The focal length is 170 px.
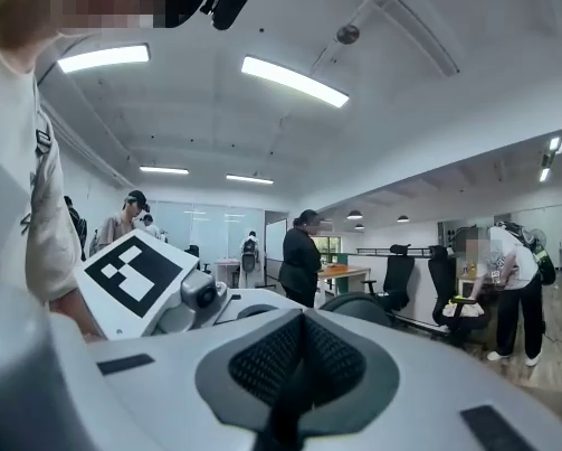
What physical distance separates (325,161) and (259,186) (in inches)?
92.69

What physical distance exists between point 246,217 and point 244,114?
2.998 m

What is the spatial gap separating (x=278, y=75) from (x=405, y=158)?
6.706 feet

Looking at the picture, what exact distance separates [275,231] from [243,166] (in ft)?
8.333

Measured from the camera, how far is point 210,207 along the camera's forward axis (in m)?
5.021

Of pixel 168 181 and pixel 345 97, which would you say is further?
pixel 168 181

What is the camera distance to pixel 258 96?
258.4 cm

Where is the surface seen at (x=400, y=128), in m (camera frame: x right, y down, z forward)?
(1.824, -1.556, 2.029)

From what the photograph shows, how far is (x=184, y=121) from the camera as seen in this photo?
314.7 centimetres

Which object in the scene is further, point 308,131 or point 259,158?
point 259,158

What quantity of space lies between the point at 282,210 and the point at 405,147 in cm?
415.2

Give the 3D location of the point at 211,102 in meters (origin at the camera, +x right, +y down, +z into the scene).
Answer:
(-1.352, -2.270, 2.700)

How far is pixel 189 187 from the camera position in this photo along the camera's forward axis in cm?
488.6

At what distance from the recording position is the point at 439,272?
122.3cm

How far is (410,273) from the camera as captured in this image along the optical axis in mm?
1657

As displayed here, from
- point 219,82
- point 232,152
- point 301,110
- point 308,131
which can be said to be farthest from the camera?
point 232,152

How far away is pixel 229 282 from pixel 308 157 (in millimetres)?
4260

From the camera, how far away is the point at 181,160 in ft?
15.190

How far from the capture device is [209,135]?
371.5cm

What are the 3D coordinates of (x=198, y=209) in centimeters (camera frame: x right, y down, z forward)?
(-247.8, -46.4, 489.9)

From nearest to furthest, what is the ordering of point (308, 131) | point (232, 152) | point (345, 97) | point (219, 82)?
point (345, 97) → point (219, 82) → point (308, 131) → point (232, 152)

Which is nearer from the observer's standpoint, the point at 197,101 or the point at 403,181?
the point at 403,181

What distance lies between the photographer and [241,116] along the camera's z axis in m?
3.115
